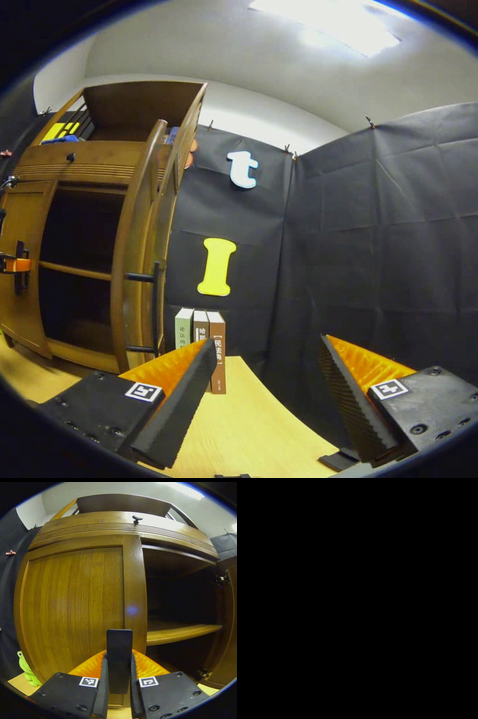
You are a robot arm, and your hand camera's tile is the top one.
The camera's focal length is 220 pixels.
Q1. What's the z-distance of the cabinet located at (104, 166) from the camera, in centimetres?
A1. 43.4 cm

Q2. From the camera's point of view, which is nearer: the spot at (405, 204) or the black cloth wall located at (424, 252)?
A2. the black cloth wall located at (424, 252)

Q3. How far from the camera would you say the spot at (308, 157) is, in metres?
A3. 1.166 m

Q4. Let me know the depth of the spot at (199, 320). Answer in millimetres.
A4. 506 mm

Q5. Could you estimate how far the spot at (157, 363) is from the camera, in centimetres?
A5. 9.9 cm

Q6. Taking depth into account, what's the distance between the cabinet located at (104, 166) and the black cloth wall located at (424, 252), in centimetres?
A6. 98.7 cm

